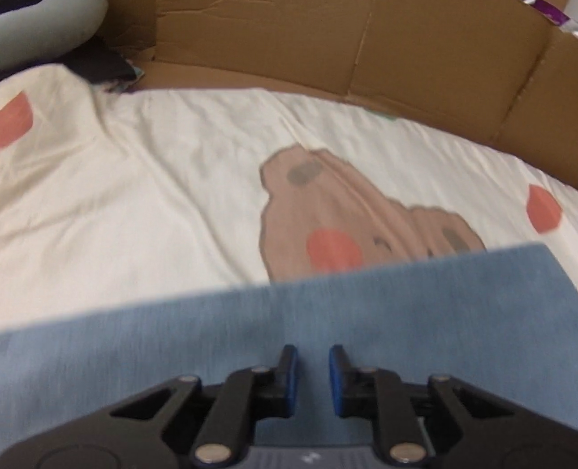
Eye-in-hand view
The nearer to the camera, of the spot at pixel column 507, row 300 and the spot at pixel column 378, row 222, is the spot at pixel column 507, row 300.
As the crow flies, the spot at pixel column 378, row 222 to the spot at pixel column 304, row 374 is 15 centimetres.
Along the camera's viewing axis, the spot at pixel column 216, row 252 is 22 centimetres out.
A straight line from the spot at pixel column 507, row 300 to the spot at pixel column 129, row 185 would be 30 centimetres long.
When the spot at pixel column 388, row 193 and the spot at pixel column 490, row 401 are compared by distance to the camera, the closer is the spot at pixel column 490, row 401.
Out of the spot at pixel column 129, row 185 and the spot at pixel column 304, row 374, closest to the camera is the spot at pixel column 304, row 374.
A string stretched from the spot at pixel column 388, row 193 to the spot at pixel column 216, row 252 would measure 16 centimetres.
